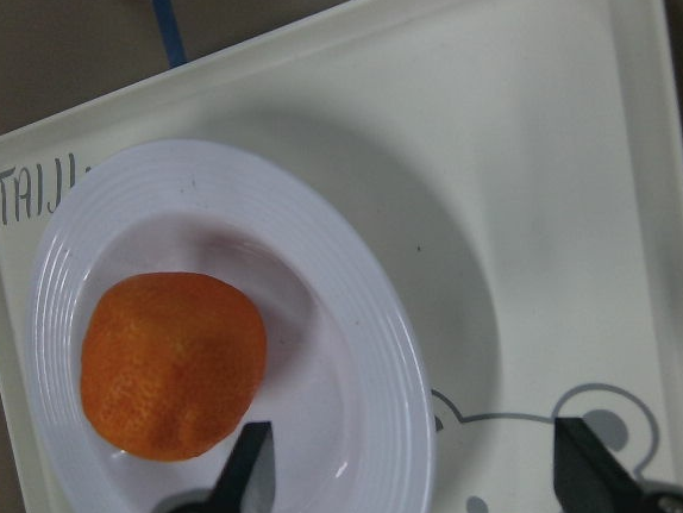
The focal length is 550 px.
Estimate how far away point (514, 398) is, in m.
0.206
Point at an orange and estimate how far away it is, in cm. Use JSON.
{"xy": [175, 341], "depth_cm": 19.6}
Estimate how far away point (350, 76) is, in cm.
21.8
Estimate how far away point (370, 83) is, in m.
0.215
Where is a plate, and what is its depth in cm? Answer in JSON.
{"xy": [205, 207], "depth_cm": 22.5}
